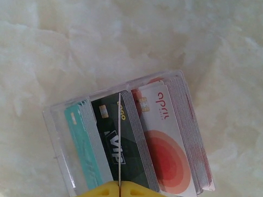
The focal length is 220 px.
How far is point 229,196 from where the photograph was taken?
0.240 meters

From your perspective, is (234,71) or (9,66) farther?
(234,71)

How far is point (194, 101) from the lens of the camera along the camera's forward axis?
23.8cm

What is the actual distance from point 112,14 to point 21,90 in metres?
0.123

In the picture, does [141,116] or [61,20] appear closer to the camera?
[141,116]

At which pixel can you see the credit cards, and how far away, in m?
(133, 142), 0.165 m

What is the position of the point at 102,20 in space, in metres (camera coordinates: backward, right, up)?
(-0.226, -0.031, 0.081)

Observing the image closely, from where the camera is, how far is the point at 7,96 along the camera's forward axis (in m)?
0.209

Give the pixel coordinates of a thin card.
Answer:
[120,137]

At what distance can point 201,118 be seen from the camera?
238mm

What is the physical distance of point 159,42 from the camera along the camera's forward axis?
234 millimetres

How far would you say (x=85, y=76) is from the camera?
8.73 inches

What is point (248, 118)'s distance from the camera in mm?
246

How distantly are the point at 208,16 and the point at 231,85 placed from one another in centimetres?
8.0

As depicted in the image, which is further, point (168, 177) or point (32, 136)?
point (32, 136)

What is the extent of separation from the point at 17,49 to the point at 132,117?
0.142 meters

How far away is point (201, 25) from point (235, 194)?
19.2 cm

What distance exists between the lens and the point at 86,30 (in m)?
0.224

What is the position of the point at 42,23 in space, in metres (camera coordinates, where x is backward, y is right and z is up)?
(-0.217, -0.091, 0.077)

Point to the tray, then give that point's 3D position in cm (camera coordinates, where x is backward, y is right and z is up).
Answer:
(53, 129), at (-21.4, -8.0, -3.2)
